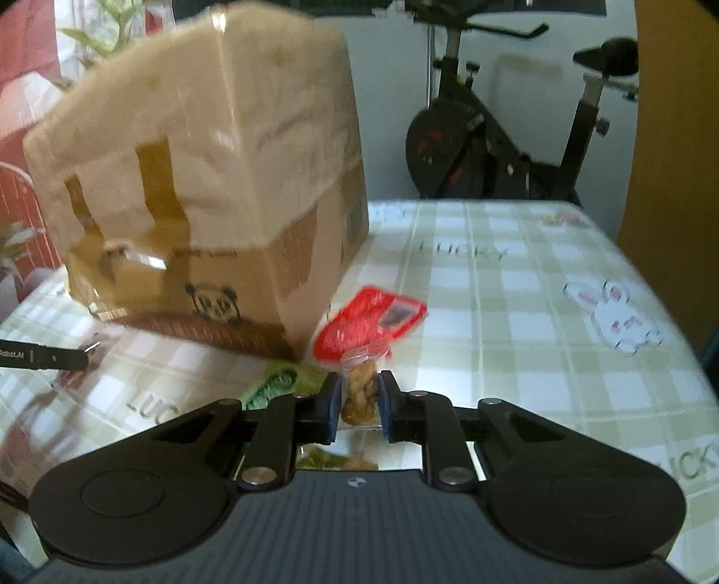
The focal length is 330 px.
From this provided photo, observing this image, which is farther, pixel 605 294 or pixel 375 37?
pixel 375 37

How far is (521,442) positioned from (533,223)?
0.370 m

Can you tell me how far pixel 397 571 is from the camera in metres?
0.034

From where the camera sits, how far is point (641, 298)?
226 mm

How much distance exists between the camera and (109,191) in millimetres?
169

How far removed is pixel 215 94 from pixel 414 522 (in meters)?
0.169

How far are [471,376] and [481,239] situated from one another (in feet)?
0.629

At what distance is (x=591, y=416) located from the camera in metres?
0.155

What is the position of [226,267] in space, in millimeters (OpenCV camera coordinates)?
(-76, -17, 186)

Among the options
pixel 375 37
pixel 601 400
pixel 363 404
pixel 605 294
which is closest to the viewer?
pixel 363 404

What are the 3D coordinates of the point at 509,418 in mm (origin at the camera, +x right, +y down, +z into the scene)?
(39, 31, 75)

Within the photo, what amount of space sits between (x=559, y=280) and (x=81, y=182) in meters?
0.403

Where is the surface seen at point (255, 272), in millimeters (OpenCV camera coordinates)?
(-57, -13, 183)

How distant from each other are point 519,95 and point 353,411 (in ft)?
4.741

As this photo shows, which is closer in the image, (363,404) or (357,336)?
(363,404)

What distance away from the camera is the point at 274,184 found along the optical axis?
0.558 feet

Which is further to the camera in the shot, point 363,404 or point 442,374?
point 442,374

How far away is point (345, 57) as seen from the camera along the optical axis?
243mm

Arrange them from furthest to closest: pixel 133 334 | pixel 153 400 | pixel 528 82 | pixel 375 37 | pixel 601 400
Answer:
pixel 375 37, pixel 528 82, pixel 133 334, pixel 153 400, pixel 601 400

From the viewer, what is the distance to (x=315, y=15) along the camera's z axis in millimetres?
1054

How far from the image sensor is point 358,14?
1.126 m

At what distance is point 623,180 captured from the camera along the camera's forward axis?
83.4cm

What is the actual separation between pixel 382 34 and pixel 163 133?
1536 millimetres
